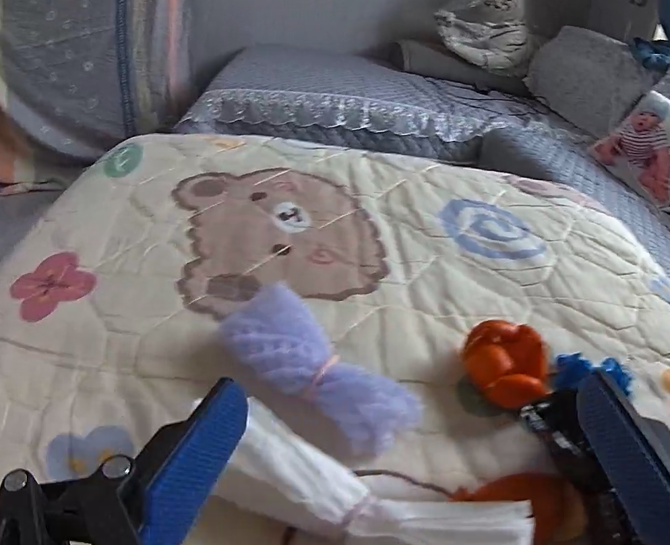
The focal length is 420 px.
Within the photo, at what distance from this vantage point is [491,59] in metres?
1.773

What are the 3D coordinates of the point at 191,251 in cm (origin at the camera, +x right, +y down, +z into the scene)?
(-12.3, -1.7, 33.9)

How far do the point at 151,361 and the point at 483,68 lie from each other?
2.050 meters

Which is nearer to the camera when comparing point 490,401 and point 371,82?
point 490,401

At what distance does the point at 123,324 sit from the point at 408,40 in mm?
2106

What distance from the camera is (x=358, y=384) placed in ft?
0.686

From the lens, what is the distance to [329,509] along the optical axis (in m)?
0.163

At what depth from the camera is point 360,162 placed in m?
0.505

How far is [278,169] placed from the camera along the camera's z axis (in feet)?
1.520

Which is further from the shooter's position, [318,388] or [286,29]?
[286,29]

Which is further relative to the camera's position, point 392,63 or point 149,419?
point 392,63

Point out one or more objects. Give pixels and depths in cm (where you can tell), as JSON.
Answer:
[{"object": "blue scrap", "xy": [588, 368]}, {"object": "black crumpled bag", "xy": [574, 452], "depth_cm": 16.7}, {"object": "cream cartoon quilt", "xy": [156, 345], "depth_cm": 25.9}, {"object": "covered mattress", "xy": [48, 27]}, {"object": "orange wrapper", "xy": [507, 351], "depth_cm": 25.3}]

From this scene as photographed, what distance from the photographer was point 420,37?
1.949 meters

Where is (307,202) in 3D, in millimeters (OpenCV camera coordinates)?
(-29, -70, 414)

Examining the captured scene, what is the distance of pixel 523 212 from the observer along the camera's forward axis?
449 mm

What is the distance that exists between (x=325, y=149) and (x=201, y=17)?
1.820 meters

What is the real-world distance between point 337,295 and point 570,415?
0.188m

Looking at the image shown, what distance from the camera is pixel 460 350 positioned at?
28.2cm
